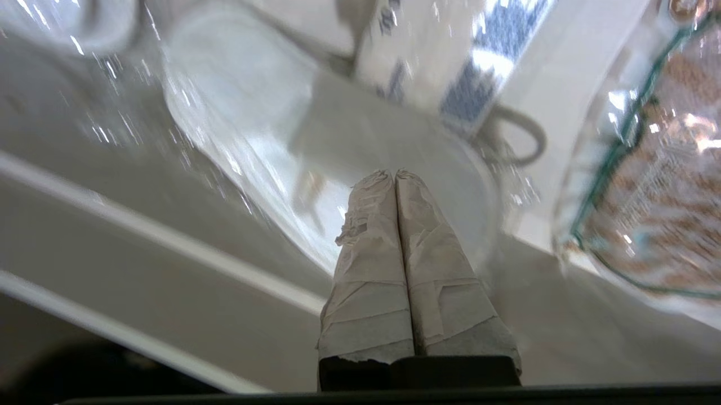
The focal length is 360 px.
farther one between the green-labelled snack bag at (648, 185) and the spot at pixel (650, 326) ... the spot at pixel (650, 326)
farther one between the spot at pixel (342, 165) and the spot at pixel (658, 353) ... the spot at pixel (658, 353)
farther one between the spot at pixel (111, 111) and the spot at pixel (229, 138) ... the spot at pixel (111, 111)
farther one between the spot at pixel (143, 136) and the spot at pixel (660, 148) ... the spot at pixel (143, 136)
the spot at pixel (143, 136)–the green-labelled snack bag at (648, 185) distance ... 365 millimeters
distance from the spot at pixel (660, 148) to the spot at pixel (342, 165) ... 204 millimeters
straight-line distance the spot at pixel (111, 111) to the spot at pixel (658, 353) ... 501 millimeters
